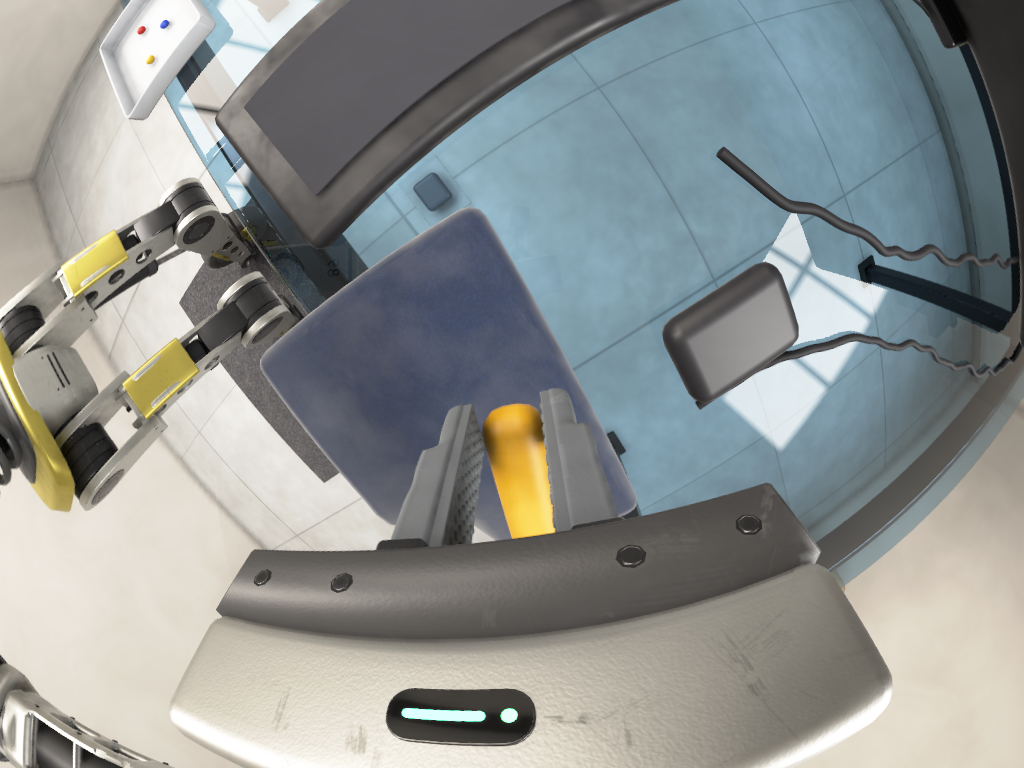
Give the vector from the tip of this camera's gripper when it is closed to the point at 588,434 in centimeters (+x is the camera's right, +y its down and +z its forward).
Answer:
(2.3, 0.1, -4.1)

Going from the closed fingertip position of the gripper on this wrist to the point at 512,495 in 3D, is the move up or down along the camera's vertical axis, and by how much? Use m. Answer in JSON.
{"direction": "down", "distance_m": 0.032}

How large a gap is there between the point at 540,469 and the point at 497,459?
18 mm

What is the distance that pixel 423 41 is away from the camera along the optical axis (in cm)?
16.9

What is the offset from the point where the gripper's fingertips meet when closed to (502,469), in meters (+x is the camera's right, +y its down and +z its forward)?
(-0.003, 0.020, -0.001)

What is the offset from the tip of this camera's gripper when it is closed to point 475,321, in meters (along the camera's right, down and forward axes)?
(-0.023, -0.054, 0.093)

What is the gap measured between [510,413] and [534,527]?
0.055m

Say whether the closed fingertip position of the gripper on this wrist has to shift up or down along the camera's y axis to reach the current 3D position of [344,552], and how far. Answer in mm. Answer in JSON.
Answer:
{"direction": "down", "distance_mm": 19}

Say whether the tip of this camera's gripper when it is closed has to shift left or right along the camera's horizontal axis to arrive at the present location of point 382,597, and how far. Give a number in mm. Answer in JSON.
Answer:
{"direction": "left", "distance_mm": 21}

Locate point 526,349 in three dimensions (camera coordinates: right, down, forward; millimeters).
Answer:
(9, -23, 252)

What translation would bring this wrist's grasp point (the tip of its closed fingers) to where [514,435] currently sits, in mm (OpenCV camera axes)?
(1, 5, -8)

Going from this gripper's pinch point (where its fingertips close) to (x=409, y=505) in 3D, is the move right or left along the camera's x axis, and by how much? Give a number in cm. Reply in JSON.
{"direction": "left", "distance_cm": 2.7}

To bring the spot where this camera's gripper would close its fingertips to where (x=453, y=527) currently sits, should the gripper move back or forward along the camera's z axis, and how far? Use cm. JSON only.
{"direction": "back", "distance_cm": 6.1}

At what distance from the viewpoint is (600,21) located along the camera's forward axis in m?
0.163

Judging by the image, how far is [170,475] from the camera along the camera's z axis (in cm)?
117.8

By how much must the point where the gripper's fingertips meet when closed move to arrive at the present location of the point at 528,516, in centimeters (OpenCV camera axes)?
(0.7, 4.3, 0.8)

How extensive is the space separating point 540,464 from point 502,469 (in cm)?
1.5

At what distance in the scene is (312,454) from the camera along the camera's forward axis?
1.196 metres

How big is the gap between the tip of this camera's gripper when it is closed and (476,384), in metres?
0.114

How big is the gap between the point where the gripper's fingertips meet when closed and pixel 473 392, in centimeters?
11.7
